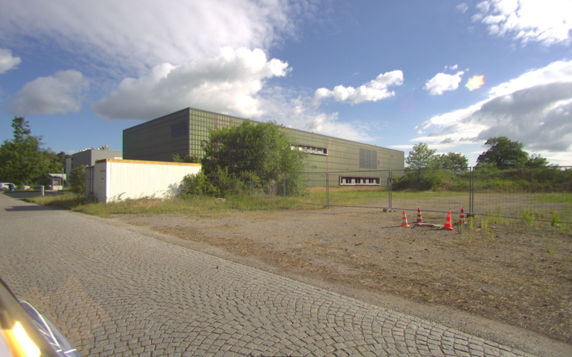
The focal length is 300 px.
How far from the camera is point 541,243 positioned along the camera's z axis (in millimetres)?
6642

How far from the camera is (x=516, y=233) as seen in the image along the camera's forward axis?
788 cm

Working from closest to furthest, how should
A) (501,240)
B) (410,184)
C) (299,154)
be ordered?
(501,240), (299,154), (410,184)

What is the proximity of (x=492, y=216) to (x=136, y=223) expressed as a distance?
13384mm

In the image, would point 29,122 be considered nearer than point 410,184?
No

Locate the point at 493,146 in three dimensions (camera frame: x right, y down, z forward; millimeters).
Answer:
(55218, -7841, 77413)

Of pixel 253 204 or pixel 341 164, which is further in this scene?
pixel 341 164

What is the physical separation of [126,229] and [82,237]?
1.53 meters

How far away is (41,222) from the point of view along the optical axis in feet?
36.5

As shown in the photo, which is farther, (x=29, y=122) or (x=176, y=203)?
(x=29, y=122)

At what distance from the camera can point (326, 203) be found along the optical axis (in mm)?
18782

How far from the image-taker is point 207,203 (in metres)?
18.1

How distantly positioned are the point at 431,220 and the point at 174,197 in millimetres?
15418

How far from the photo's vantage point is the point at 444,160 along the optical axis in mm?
68270

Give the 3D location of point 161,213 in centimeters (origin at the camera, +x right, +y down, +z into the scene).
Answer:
(-555, 161, 1380)

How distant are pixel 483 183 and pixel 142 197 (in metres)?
52.5

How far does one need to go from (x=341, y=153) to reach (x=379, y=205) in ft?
145

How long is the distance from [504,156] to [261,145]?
72.9 metres

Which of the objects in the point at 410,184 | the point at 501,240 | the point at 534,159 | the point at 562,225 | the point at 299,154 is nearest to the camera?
the point at 501,240

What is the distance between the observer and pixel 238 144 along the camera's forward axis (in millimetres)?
24928

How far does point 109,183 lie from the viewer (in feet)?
56.0

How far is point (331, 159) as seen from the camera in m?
58.0

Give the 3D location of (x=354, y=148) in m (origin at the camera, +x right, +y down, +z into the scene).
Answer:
(15.91, -6.13, 64.58)
